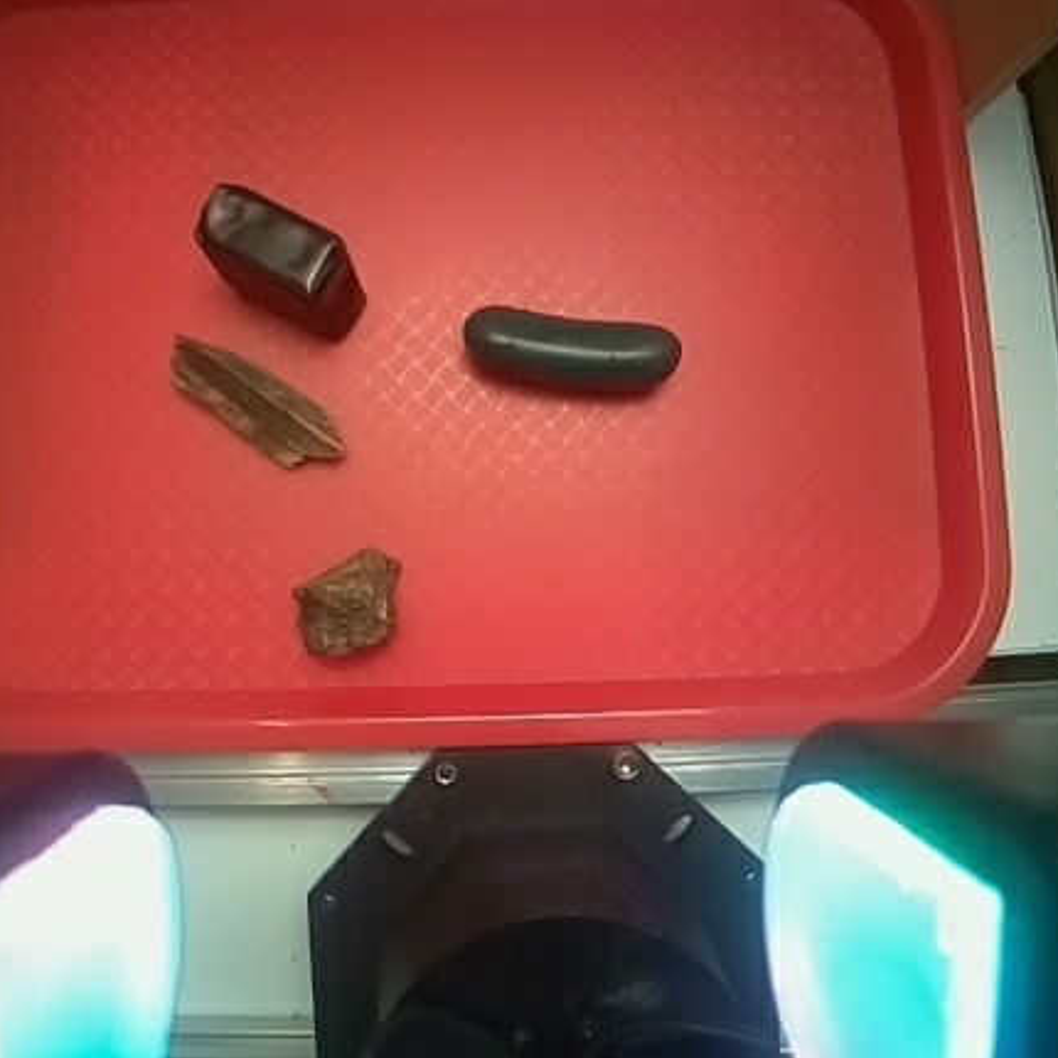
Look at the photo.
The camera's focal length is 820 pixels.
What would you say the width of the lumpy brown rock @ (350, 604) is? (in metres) 0.04 m
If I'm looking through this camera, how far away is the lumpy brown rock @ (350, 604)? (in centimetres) 27 cm
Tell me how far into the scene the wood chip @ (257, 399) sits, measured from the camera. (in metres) 0.29 m
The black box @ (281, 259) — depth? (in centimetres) 26 cm
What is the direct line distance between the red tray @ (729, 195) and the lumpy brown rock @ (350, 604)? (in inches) 8 in
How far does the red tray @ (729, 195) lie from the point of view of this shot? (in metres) 0.30 m
